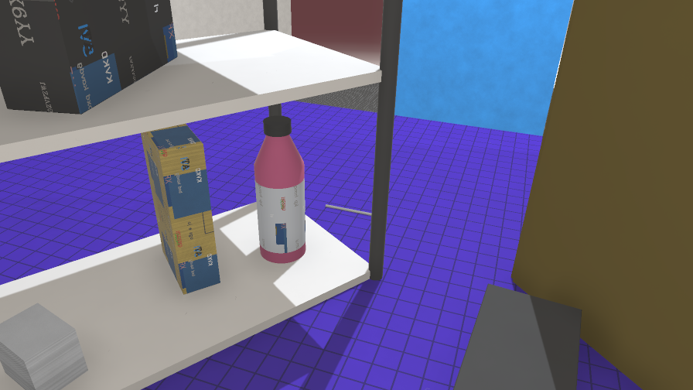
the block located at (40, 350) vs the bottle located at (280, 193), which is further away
It would be the bottle.

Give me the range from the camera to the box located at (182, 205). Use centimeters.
Somewhere near 50.1 centimetres.

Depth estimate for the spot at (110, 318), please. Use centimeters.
About 51.4 centimetres.

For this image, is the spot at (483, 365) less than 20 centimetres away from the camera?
No

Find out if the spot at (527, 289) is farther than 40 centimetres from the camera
Yes

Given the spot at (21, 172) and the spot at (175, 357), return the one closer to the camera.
The closer one is the spot at (175, 357).

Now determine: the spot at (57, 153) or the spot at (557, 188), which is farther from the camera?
That would be the spot at (57, 153).

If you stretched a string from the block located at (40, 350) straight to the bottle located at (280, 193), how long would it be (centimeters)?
My estimate is 26.1 centimetres.

